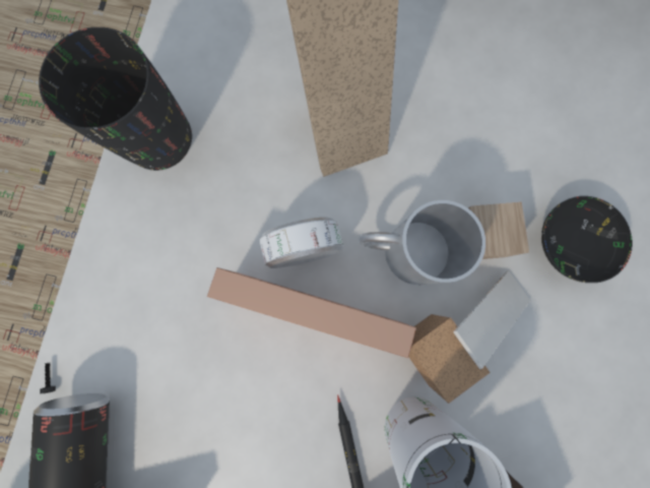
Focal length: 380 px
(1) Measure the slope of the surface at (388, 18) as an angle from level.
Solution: 72 degrees
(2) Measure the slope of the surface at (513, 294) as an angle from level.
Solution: 35 degrees
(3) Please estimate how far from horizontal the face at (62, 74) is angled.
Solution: 89 degrees
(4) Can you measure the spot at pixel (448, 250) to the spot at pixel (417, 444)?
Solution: 22 centimeters
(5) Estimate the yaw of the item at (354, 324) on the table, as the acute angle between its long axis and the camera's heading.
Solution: 73 degrees
